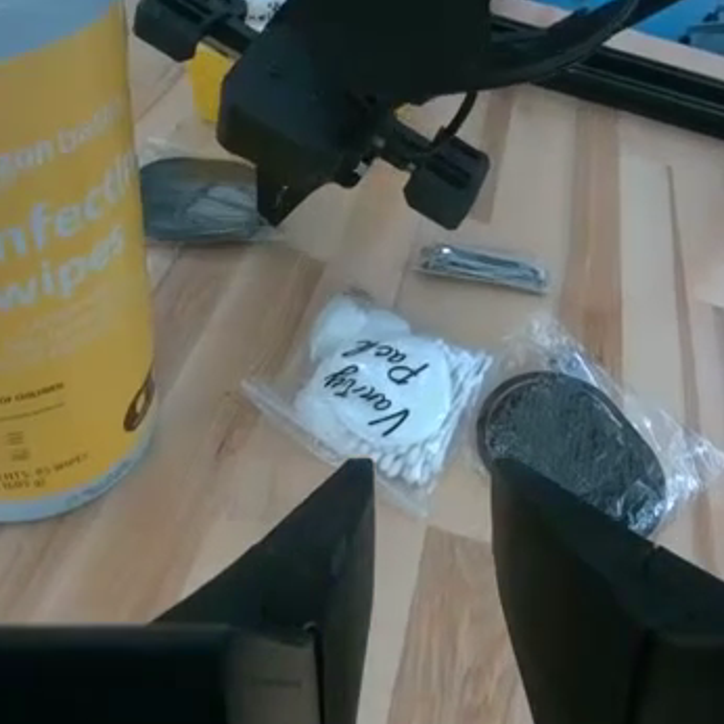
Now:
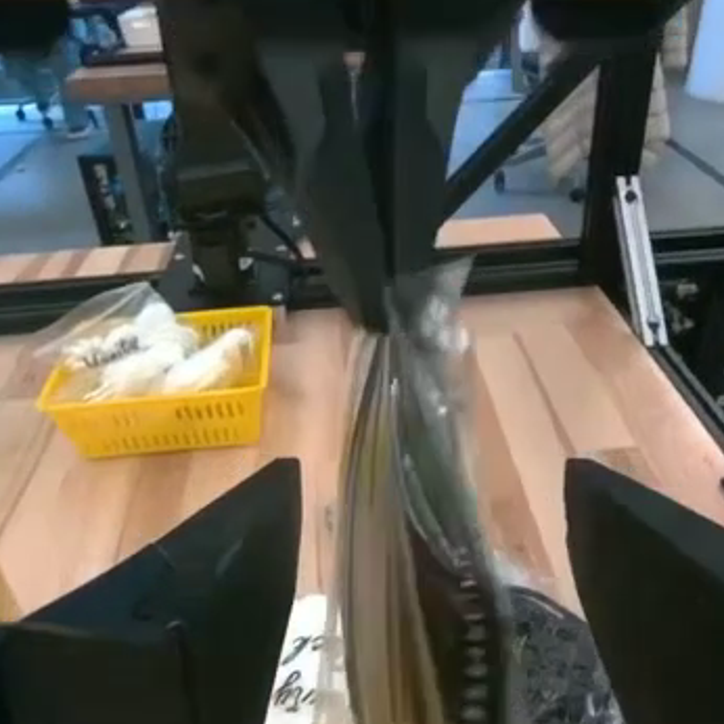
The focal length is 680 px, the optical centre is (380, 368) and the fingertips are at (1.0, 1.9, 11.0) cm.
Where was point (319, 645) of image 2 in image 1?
[383, 353]
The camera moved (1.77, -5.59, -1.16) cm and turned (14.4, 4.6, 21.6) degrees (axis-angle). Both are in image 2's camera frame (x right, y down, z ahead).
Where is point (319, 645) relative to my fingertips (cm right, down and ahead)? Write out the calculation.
In image 1: (383, 353)
Lens distortion: small
With the camera's turn undone = (383, 353) rotated by (-14.4, -4.6, -21.6) degrees = (355, 533)
Shift in y = 533 - 645 = -112 px
Pixels from centre = 533 - 368 = 165 px
Depth = (focal length * move down - pixels from centre * move ahead) / shift = (680 * (-5.59) - 165 * (-1.16)) / (-112) = (-3801.2 - (-191.4)) / (-112) = -3609.8 / (-112) = 32.2 cm
Right of the camera = (x - centre x) * depth / focal length = (319 - 380) * 32.2 / 680 = -2.9 cm
Down from the camera = (y - centre y) * depth / focal length = (645 - 368) * 32.2 / 680 = 13.1 cm
Offset = (right, down, depth) - fingertips = (-2.9, 13.1, 32.2) - (1.0, 1.9, 11.0) = (-3.9, 11.2, 21.2) cm
Between the fingers? no
